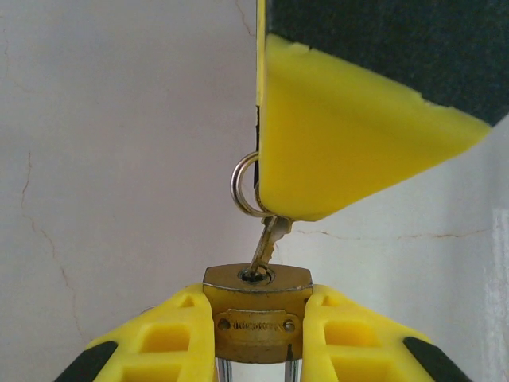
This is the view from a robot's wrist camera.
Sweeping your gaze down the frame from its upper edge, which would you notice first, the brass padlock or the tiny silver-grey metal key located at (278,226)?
The tiny silver-grey metal key
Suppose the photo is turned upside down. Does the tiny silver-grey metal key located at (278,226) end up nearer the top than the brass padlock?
No
